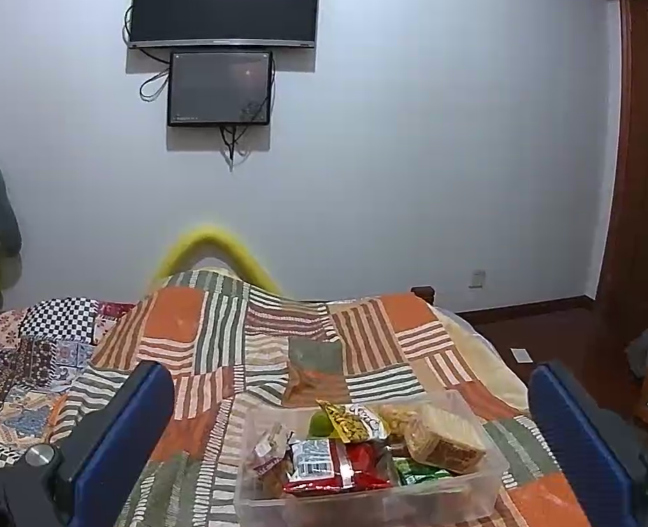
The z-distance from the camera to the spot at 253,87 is 149.4 centimeters.
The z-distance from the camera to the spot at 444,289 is 203.0 centimeters.
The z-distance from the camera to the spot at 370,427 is 42.4 centimeters.
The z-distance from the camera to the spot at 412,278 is 197.2 centimeters.
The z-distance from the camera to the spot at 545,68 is 177.8 centimeters.
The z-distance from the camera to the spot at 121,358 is 74.1 centimeters.
